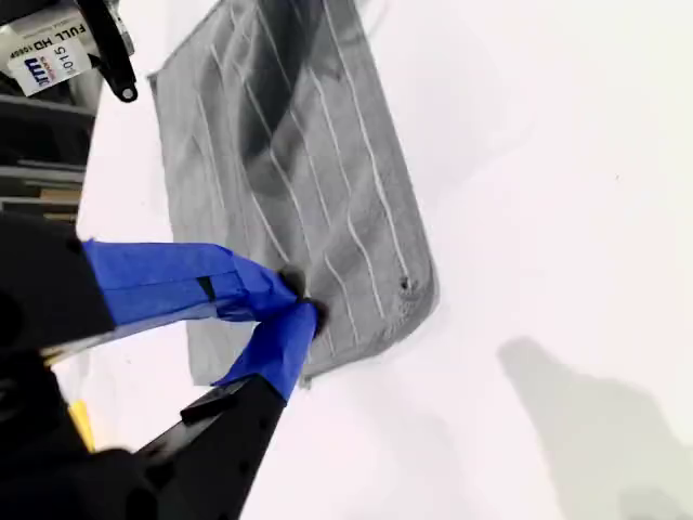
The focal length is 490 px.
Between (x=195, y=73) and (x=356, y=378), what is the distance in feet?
1.057

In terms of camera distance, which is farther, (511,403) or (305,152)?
(305,152)

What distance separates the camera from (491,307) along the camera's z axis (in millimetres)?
225

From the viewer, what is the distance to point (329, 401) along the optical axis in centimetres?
32.1

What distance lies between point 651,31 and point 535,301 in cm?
10.8

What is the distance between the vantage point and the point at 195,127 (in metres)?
0.455

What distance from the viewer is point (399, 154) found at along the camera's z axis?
26.3 centimetres

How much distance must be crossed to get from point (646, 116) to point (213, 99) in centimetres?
34.1

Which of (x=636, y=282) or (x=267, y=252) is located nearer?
(x=636, y=282)

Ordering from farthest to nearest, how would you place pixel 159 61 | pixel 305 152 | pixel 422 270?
pixel 159 61
pixel 305 152
pixel 422 270

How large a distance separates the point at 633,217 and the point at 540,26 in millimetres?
88

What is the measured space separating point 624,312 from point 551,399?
49 millimetres

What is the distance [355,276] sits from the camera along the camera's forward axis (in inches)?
11.38

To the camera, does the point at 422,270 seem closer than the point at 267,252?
Yes

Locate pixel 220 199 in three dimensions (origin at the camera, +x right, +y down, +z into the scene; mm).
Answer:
(-109, -50, 415)

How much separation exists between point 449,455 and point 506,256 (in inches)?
4.20

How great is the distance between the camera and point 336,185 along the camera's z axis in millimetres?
302

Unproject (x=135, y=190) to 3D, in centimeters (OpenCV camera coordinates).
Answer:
(-26.4, -8.4, 60.7)

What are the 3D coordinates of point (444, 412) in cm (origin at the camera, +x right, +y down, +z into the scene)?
(4.8, 7.8, 24.9)

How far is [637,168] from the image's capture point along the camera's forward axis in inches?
6.97

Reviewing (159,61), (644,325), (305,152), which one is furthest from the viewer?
(159,61)

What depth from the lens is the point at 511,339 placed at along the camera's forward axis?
0.218 meters

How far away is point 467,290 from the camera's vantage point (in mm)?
235
